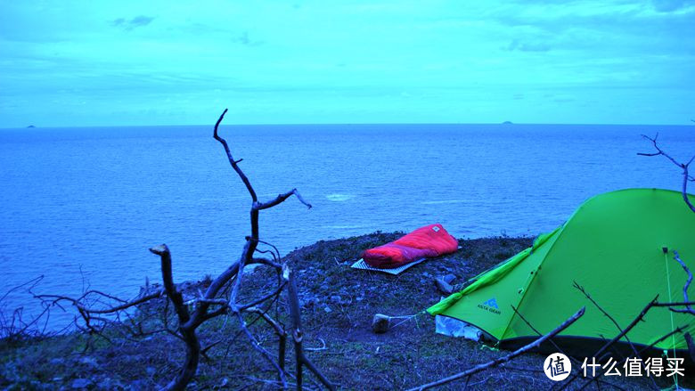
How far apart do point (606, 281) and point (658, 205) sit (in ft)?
4.81

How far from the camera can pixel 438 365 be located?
6887mm

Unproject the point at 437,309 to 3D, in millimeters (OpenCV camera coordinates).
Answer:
(1590, 2005, 9188)

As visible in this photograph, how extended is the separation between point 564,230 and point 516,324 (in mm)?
1664

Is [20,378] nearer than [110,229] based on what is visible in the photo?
Yes

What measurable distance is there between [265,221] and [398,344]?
20870 millimetres

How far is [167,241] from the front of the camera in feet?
74.7

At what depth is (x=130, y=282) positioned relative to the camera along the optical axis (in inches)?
653

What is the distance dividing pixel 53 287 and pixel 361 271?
10.3m

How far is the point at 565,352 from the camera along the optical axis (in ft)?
24.7

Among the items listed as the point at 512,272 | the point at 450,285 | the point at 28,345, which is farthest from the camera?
the point at 450,285

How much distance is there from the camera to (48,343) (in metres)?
6.36

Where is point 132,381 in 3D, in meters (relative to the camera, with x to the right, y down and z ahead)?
(-2.09, 1.81, 5.07)

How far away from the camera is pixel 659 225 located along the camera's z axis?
25.6ft

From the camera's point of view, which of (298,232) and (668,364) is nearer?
(668,364)

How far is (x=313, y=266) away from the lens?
42.9 ft

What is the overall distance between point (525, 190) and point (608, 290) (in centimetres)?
3513

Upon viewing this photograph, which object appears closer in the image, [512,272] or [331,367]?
[331,367]

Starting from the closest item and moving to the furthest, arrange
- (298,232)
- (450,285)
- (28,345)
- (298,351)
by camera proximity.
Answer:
(298,351)
(28,345)
(450,285)
(298,232)

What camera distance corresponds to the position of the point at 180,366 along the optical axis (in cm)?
542

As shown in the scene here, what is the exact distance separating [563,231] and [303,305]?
16.7ft

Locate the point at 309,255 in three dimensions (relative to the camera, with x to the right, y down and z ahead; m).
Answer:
(-1.03, 1.62, 14.15)

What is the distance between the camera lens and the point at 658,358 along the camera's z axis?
7.05m
